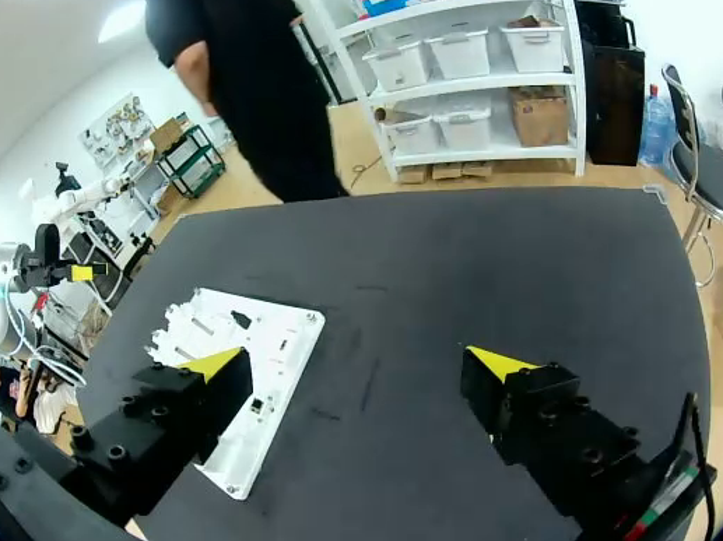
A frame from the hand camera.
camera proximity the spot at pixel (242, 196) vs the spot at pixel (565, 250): spot at pixel (565, 250)
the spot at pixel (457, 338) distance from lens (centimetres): 28
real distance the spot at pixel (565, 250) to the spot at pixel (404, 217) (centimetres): 23
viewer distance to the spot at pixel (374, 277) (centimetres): 38
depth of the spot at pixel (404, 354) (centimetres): 29
